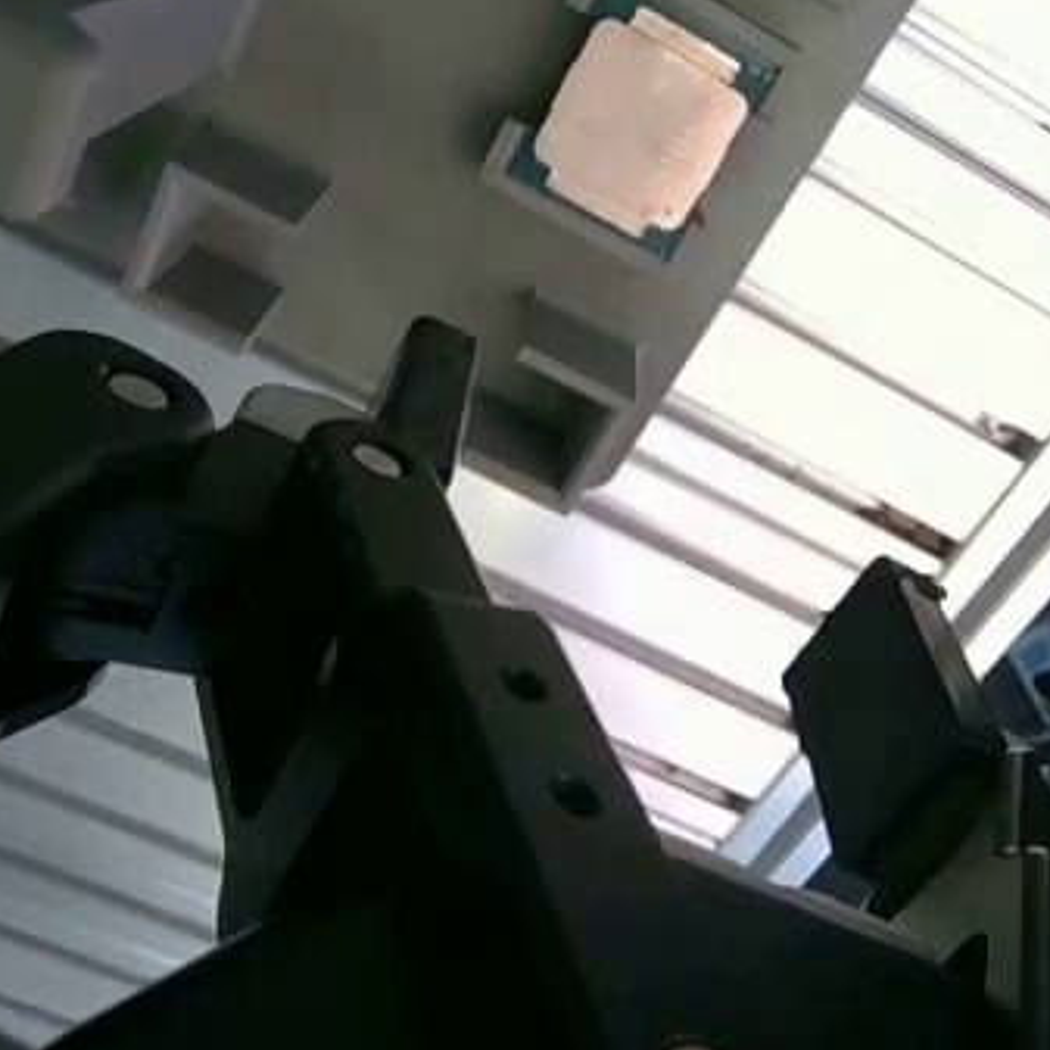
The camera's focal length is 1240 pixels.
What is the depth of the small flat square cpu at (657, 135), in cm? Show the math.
Real span ≈ 4.4 cm
Edges: (561, 82), (719, 170)
Span in pixels = sqrt((719 - 561)^2 + (170 - 82)^2) = 181 px
Distance from the camera = focal length * real span / span in pixels = 1240 * 4.4 / 181 = 30.1 cm
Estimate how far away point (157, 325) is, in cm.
35.2
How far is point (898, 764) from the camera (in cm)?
12.8
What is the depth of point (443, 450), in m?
0.123
